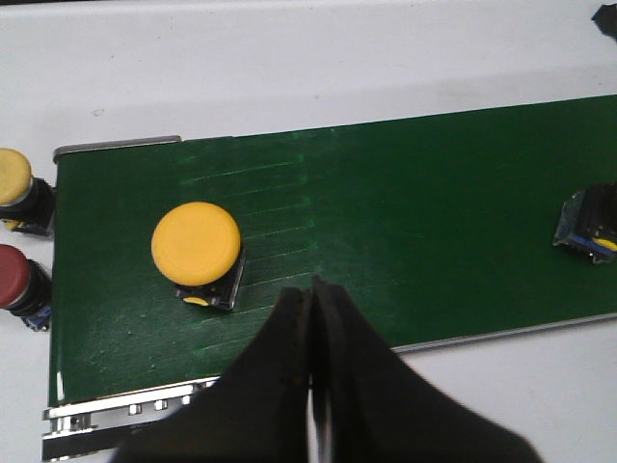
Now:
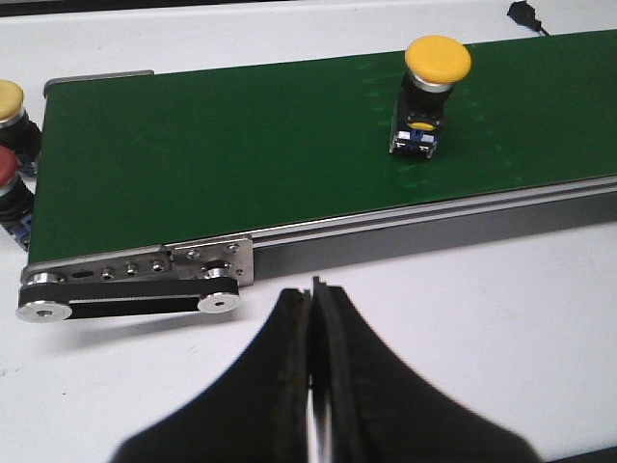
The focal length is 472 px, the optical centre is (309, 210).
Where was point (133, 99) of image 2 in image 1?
[156, 177]
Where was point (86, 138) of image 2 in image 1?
[104, 233]
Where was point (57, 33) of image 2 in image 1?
[62, 32]
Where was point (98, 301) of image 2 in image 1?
hidden
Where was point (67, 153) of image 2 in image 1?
[85, 254]
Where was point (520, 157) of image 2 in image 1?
[599, 275]
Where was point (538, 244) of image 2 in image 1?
[595, 340]
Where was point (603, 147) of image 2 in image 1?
out of view
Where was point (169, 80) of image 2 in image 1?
[198, 150]
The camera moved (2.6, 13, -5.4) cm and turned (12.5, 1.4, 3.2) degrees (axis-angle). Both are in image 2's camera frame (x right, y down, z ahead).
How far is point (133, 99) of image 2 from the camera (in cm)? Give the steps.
In image 1: (156, 177)
Lens distortion: small
Without the rotation = (156, 177) rotated by (-12.5, -1.4, -3.2) degrees = (143, 290)
Parallax in y = 290 − 99 = 191 px
Pixels from centre = 290 − 210 = 80 px
Depth = (focal length × move down − pixels from centre × move ahead) ÷ parallax = (472 × 13 − 80 × (-5.4)) ÷ 191 = (6136 − (-432)) ÷ 191 = 6568 ÷ 191 = 34.4 cm
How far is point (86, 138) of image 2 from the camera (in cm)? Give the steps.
In image 1: (104, 233)
Lens distortion: small
Without the rotation = (104, 233) rotated by (-12.5, -1.4, -3.2) degrees = (87, 352)
Parallax in y = 352 − 138 = 214 px
Pixels from centre = 352 − 210 = 142 px
Depth = (focal length × move down − pixels from centre × move ahead) ÷ parallax = (472 × 13 − 142 × (-5.4)) ÷ 214 = (6136 − (-766.8)) ÷ 214 = 6902.8 ÷ 214 = 32.3 cm
